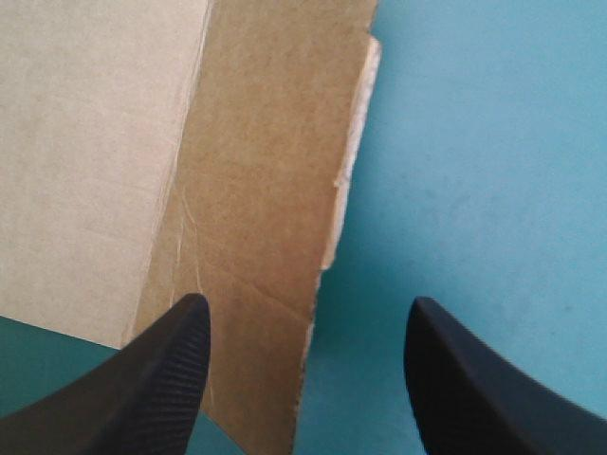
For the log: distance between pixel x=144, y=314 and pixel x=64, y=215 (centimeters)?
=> about 5.5 cm
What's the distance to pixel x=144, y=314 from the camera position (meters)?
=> about 0.192 m
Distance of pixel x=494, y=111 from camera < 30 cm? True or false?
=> true
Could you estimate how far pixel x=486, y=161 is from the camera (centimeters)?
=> about 17.9 cm
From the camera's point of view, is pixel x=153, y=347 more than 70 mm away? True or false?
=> true
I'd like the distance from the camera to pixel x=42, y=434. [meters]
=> about 0.062 m
